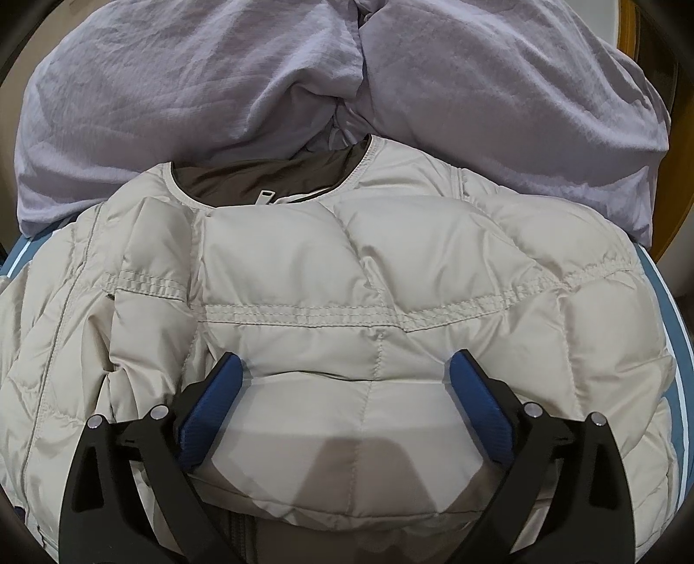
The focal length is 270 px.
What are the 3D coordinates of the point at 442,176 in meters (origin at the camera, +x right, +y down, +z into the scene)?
(0.079, -0.087, 0.201)

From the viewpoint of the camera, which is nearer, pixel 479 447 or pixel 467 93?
pixel 479 447

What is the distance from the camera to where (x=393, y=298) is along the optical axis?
0.11 metres

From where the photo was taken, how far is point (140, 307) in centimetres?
8.7

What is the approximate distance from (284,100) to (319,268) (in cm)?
18.5

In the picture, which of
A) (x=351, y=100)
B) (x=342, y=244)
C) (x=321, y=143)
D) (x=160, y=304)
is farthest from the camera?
(x=321, y=143)

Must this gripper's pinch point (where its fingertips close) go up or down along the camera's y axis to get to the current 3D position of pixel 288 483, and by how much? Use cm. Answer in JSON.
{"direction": "down", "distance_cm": 3.2}

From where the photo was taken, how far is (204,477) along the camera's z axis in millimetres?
66

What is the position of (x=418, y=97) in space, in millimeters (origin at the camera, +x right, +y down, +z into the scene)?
(63, -161, 188)

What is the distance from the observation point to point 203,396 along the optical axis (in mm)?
73

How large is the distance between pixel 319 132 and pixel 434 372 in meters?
0.24

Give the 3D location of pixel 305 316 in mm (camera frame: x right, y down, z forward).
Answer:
(-17, 14, 108)

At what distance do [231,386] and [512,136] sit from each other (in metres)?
0.28

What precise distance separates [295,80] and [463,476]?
0.907 feet

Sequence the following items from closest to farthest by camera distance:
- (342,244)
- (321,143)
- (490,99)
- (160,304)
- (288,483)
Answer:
(288,483), (160,304), (342,244), (490,99), (321,143)

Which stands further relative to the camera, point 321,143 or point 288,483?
point 321,143

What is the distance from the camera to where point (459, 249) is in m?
0.12

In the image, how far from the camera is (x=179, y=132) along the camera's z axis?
0.19m

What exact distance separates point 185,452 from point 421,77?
277 millimetres

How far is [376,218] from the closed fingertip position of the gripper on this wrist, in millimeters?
72

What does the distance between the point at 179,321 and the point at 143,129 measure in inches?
8.90

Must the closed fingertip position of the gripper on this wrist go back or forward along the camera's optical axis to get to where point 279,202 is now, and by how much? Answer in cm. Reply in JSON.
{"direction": "forward", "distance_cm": 5.9}

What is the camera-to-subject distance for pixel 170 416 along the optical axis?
0.06 m

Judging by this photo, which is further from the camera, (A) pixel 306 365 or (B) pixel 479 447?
(A) pixel 306 365

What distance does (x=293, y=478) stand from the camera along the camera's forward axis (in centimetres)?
7.2

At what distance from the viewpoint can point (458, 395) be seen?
9.2cm

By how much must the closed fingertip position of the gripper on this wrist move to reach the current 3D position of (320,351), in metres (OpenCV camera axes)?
(-0.011, -0.009, -0.028)
